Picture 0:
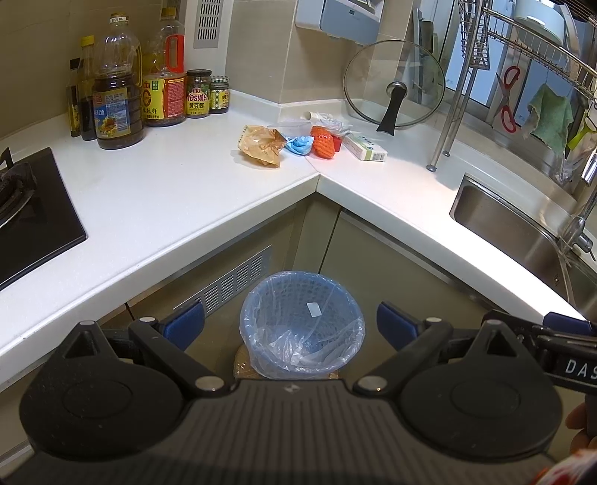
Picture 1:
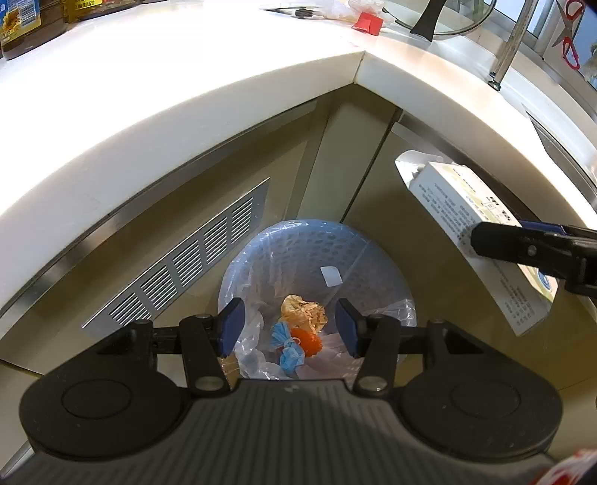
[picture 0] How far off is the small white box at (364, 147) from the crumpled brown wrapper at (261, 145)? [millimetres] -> 252 mm.
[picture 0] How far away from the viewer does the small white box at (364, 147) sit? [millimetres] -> 579 mm.
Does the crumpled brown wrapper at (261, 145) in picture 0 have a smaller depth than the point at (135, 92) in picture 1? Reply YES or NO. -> NO.
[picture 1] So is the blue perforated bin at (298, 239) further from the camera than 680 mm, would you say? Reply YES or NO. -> NO.
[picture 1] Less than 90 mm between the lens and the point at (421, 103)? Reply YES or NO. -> NO.
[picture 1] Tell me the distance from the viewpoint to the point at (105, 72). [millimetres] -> 124 mm.
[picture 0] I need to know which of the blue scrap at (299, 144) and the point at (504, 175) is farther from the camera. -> The point at (504, 175).
